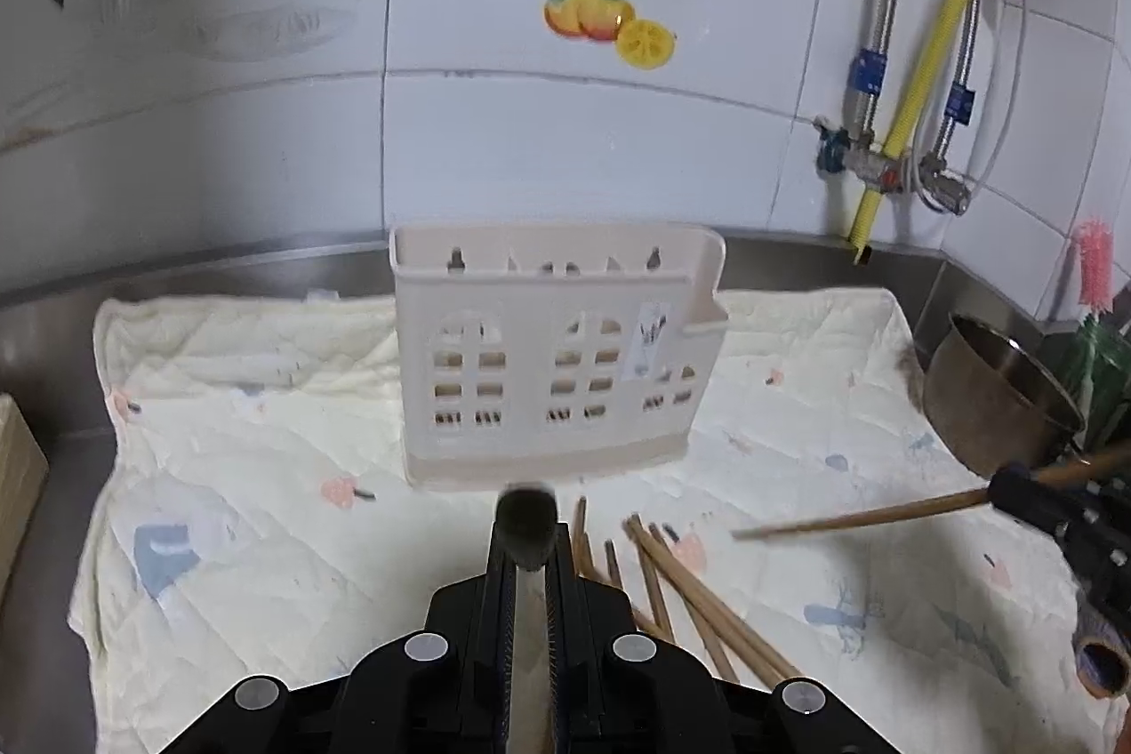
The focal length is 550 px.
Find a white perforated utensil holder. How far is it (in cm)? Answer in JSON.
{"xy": [553, 350], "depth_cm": 26.2}
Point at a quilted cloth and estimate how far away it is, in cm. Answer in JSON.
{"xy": [257, 534], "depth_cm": 26.1}
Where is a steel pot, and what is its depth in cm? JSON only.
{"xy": [993, 402], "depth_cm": 32.5}
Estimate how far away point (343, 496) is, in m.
0.293
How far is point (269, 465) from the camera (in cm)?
29.6
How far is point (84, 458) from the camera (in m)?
0.291
